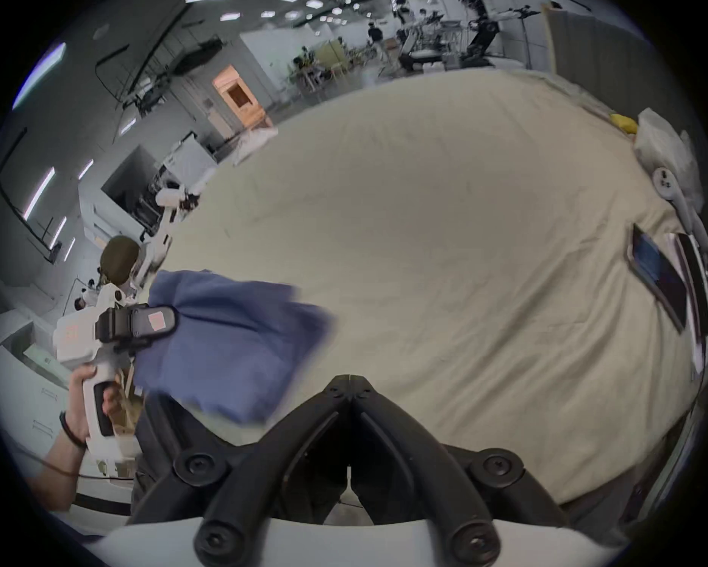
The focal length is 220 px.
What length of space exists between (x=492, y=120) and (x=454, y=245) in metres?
0.313

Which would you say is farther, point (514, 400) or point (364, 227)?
point (364, 227)

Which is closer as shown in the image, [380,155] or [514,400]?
[514,400]

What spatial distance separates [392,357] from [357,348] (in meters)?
0.033

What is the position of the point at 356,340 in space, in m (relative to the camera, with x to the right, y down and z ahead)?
(0.002, 0.051, 0.189)

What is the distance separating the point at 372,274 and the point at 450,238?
8.7 centimetres

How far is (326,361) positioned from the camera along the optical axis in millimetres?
192

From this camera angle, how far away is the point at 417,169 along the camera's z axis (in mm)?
265

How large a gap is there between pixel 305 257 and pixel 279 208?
0.153m

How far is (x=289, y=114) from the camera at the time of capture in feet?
11.614

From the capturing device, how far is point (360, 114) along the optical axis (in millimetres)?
462

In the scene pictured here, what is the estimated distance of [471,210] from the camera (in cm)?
20.3

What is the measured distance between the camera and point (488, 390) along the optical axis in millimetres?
128

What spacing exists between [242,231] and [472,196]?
15.36 inches

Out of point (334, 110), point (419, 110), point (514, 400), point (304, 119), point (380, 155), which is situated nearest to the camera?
point (514, 400)

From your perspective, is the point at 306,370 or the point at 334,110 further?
the point at 334,110

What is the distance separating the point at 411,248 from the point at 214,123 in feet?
27.157

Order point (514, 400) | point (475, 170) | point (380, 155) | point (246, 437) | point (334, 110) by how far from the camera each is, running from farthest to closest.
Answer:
point (334, 110)
point (380, 155)
point (475, 170)
point (246, 437)
point (514, 400)

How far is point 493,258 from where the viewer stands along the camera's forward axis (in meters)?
0.172

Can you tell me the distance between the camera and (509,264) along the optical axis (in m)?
0.163

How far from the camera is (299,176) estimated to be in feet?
1.271

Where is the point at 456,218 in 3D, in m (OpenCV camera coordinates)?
(0.109, -0.069, 0.206)

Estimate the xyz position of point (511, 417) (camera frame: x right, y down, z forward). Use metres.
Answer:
(0.117, 0.099, 0.110)
